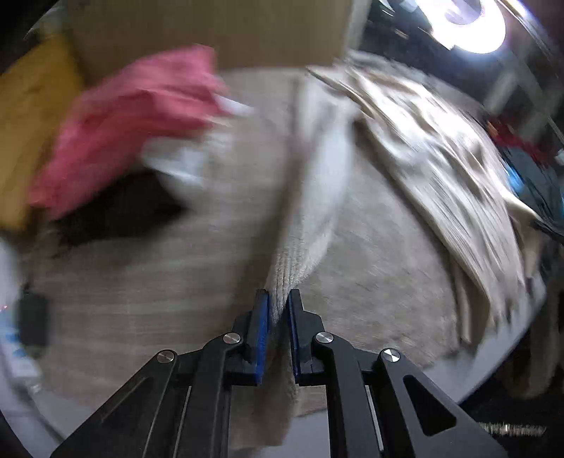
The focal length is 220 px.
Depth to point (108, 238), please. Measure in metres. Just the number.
0.178
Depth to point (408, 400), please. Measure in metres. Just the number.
0.040
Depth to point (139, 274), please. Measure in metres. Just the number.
0.168
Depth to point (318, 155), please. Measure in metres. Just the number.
0.204
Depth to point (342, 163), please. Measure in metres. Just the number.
0.217
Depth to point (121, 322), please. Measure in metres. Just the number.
0.148
